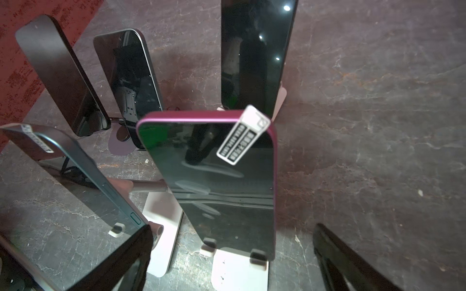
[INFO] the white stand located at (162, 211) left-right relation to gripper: Left.
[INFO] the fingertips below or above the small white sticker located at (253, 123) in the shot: Below.
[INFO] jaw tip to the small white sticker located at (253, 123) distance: 7 cm.
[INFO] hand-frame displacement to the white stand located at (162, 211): Left 10 cm, down 11 cm, forward 11 cm.
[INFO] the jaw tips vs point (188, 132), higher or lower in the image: Lower.
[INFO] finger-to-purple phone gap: 2 cm.
